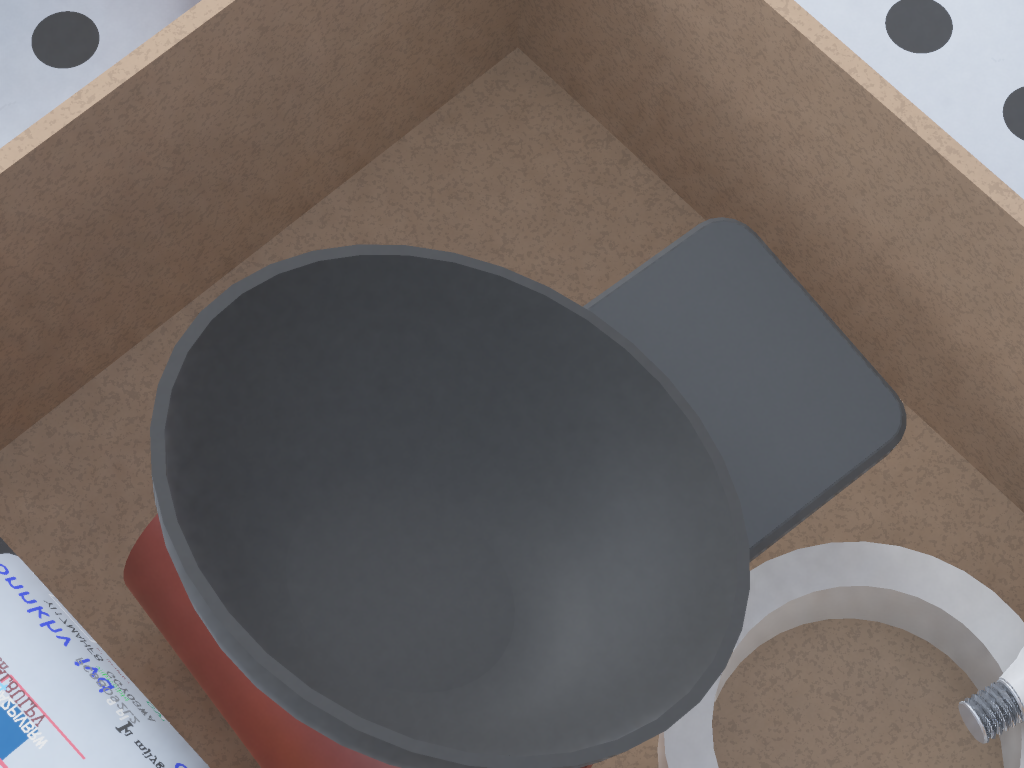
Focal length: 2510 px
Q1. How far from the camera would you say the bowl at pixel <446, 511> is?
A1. 57.4 cm

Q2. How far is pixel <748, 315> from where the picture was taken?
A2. 60.9 cm

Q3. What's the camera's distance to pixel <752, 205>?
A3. 67.4 cm

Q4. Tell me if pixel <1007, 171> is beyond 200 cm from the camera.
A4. no

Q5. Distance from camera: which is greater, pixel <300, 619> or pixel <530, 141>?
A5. pixel <530, 141>

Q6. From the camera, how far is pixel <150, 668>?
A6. 64.7 cm

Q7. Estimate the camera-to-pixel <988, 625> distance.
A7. 62.8 cm

